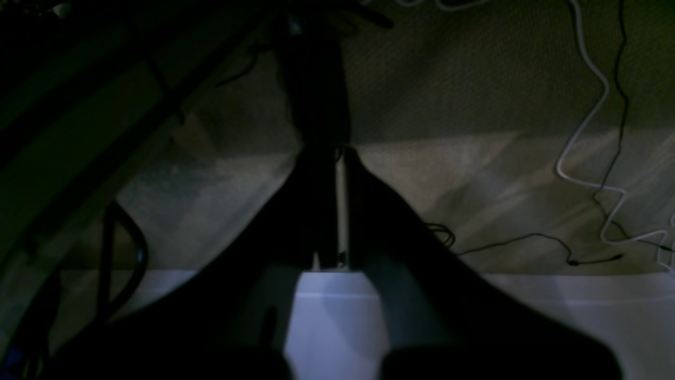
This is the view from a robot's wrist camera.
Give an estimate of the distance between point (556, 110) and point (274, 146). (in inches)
I'd say 24.7 inches.

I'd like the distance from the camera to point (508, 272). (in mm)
It's 1082 millimeters away.

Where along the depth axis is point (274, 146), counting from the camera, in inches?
I'd estimate 28.6 inches.

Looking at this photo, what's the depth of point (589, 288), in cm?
107.2 centimeters, roughly.

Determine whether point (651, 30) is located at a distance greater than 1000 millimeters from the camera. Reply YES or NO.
NO

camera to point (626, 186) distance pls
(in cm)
Looks like 73.0 centimeters.

